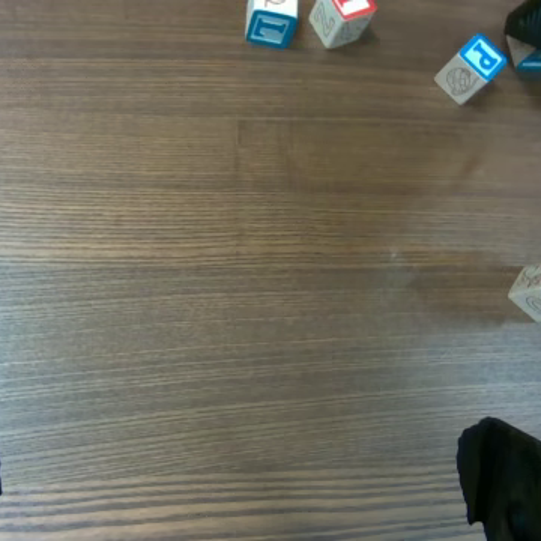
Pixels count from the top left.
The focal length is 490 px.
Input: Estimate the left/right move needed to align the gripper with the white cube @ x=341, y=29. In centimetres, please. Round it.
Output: Right: 7 centimetres
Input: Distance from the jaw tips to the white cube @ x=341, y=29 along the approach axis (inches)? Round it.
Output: Roughly 12 inches
